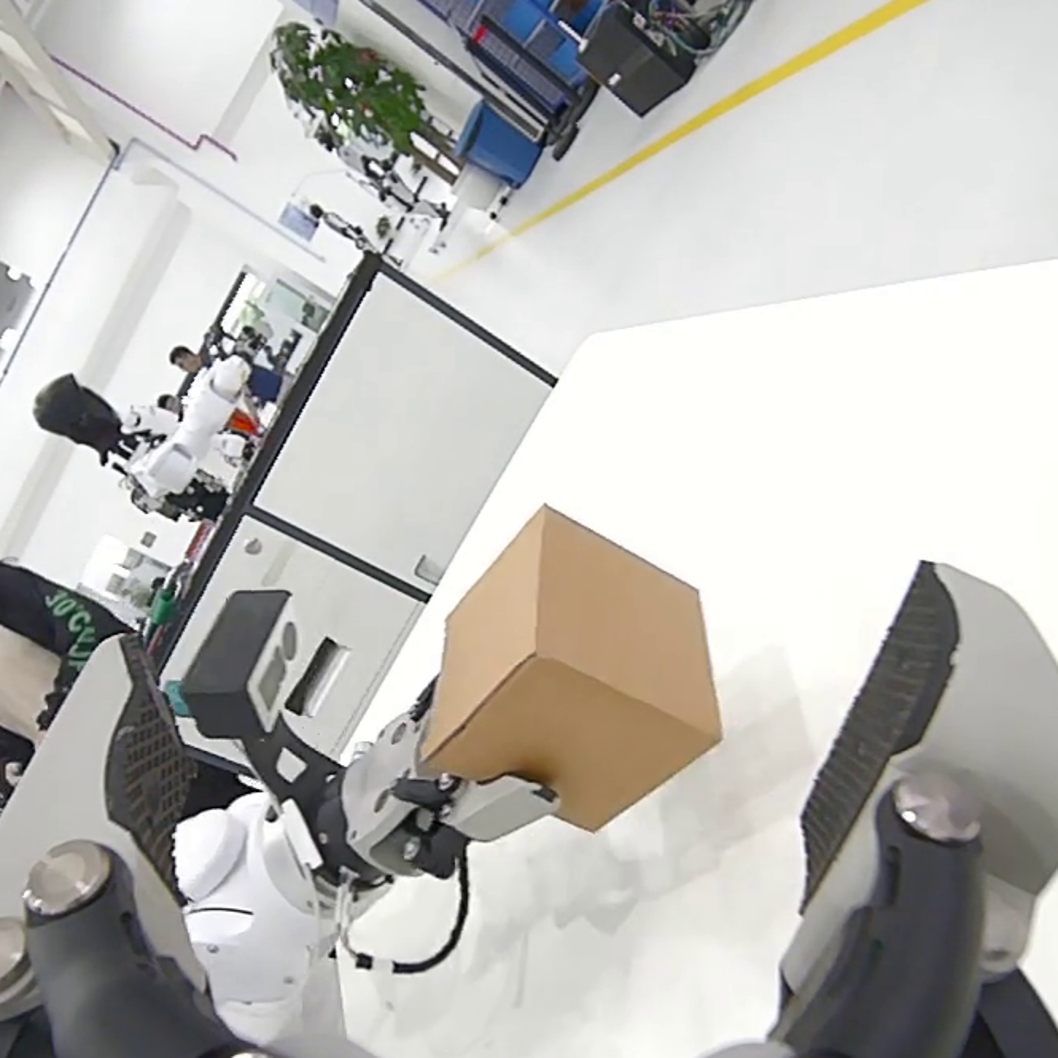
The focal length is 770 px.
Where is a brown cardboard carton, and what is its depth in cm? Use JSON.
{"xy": [578, 681], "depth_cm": 26.5}
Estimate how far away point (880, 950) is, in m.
0.069
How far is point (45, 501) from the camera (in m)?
5.280
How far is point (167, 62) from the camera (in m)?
4.953
